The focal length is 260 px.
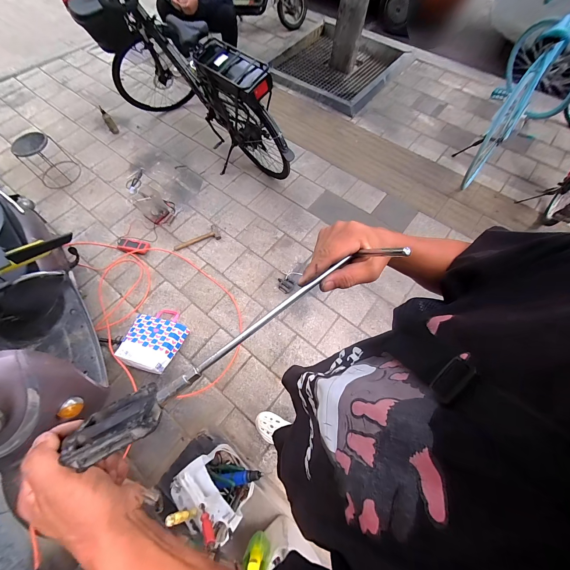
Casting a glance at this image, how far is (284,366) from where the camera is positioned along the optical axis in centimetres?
140.9

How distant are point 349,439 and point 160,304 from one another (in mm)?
1545

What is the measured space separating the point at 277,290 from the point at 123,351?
0.876 meters

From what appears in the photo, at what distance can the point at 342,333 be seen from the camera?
1477mm

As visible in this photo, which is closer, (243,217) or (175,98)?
(243,217)

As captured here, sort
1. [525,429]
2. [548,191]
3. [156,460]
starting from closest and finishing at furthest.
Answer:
1. [525,429]
2. [156,460]
3. [548,191]

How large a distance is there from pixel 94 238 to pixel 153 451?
1.405 m

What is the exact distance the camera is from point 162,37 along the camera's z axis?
150.8 centimetres

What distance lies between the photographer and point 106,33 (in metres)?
1.324

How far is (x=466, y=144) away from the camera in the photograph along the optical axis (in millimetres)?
1969

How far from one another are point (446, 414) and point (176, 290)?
163.2 cm

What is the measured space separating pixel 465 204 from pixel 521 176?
1.638 ft

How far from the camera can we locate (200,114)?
7.057ft

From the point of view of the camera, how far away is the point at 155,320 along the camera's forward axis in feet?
4.844

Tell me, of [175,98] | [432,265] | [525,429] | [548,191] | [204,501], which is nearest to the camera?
[525,429]

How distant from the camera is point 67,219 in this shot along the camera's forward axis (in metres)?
1.804

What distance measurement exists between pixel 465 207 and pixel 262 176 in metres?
1.458

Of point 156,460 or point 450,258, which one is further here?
point 156,460

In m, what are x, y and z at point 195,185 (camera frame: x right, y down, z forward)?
(-0.659, -0.738, 1.919)

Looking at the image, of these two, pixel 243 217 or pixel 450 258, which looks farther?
pixel 243 217

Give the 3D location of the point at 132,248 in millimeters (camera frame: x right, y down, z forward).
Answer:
(-978, -235, 1670)

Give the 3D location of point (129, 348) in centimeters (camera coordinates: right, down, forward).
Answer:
(-80.3, 32.7, 133.9)

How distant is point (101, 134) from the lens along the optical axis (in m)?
2.070
